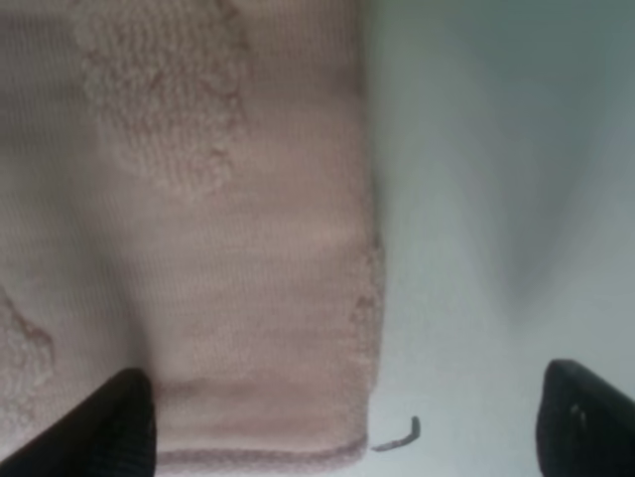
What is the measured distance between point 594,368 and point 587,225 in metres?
0.034

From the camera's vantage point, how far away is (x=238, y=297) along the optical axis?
11.6 cm

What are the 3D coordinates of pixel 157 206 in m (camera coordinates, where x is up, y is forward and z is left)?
(0.005, 0.110, 0.029)

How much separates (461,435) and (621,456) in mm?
59

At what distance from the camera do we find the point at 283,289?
0.115 m

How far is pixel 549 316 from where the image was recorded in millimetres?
127

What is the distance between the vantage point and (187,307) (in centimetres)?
11.7

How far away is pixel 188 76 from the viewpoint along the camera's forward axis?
4.01 inches

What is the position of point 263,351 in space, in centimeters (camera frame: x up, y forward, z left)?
(-2.3, 11.9, 1.0)

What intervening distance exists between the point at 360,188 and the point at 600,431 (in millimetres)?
54

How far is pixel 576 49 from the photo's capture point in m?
0.107

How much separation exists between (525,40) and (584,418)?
63 millimetres

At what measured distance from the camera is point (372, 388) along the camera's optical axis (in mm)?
124

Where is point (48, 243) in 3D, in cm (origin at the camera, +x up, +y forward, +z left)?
(-0.2, 11.2, 4.9)

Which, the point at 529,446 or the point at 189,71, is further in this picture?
the point at 529,446

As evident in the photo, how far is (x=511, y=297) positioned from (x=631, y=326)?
2.8cm

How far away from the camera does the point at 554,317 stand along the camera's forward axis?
12.7 cm

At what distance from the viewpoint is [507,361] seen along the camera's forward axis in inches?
5.16

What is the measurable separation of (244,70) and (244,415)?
2.66 inches
